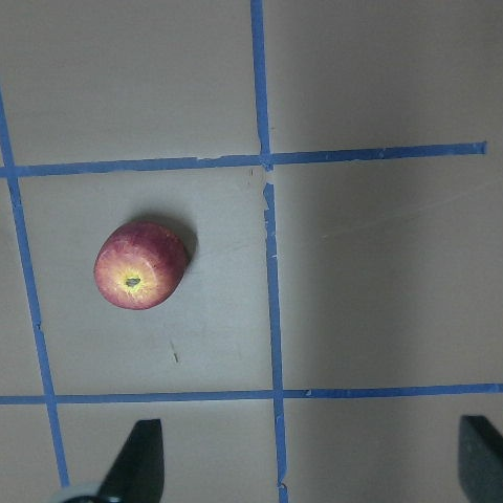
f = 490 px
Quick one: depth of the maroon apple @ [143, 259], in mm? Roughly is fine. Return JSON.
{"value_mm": 402}

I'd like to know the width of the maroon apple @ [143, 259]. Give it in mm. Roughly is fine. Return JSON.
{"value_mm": 70}

